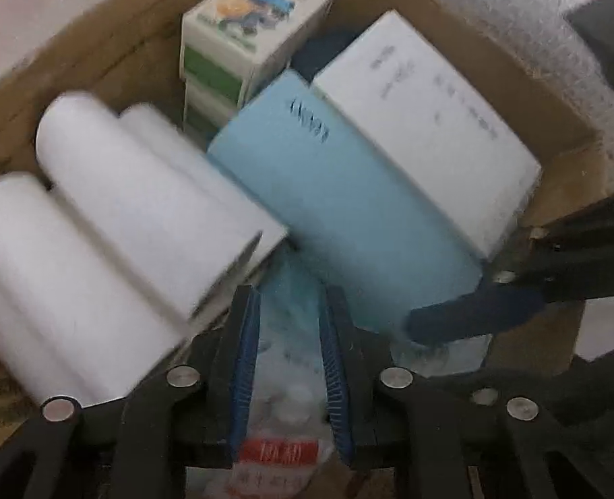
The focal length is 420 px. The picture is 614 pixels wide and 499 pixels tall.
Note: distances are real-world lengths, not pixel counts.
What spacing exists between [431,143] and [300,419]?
16.2 cm

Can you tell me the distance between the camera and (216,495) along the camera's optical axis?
7.80 inches

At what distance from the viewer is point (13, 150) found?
136 millimetres

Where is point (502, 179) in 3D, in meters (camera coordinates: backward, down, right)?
(-0.208, -0.036, 0.108)

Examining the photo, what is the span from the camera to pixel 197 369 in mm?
86

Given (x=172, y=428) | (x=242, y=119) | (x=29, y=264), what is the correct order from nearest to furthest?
(x=172, y=428), (x=29, y=264), (x=242, y=119)

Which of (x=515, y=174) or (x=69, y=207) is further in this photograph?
(x=515, y=174)

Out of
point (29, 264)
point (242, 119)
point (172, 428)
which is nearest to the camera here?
point (172, 428)

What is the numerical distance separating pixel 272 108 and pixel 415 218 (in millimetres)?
87

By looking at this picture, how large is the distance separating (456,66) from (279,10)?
10.5cm

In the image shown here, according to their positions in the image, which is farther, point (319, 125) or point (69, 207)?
point (319, 125)

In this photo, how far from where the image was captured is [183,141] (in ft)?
0.629

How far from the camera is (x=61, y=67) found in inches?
5.34

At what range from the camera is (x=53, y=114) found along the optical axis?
13.7 cm

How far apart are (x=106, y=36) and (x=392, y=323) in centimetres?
19.5

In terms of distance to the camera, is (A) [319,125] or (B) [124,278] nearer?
(B) [124,278]

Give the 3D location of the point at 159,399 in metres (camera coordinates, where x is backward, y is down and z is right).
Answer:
(-0.075, 0.031, -0.029)

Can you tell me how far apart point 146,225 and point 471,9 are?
0.660 feet

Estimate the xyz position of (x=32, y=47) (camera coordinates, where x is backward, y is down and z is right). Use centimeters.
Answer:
(-29.8, -18.5, -26.7)

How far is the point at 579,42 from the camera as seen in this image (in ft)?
0.579

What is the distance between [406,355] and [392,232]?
7.0cm

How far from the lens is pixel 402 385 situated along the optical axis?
3.18 inches

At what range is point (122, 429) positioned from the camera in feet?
0.217
